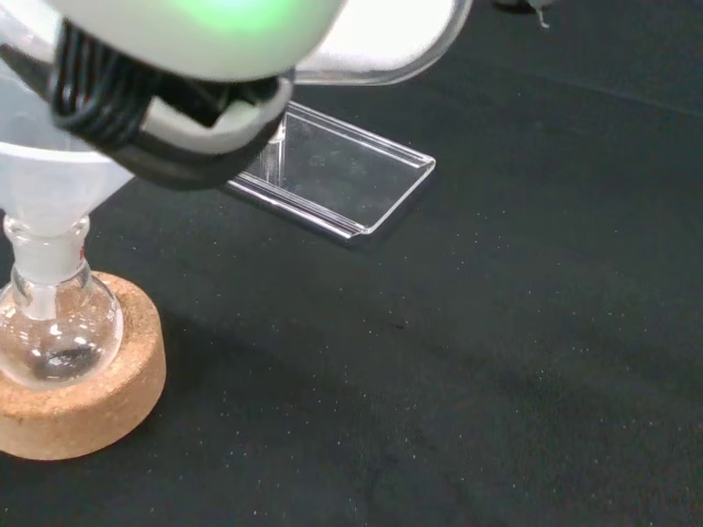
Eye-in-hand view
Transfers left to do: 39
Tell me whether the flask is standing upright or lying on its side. The flask is standing upright.
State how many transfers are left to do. There are 39 transfers left to do.
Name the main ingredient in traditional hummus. Chickpeas
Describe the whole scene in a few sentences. A round glass flask sits in a cork ring on a dark, speckled surface, with a translucent funnel in its neck. A pale device with a green glow and some coiled black cable fills the top left of the view. Behind it are a clear plastic piece and part of a clear container holding something white.
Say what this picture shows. It shows a glass flask with a funnel on a cork ring, beside part of a pale device and clear plastic items on a dark surface.
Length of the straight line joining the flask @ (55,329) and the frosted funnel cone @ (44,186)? approximately 3.2 inches
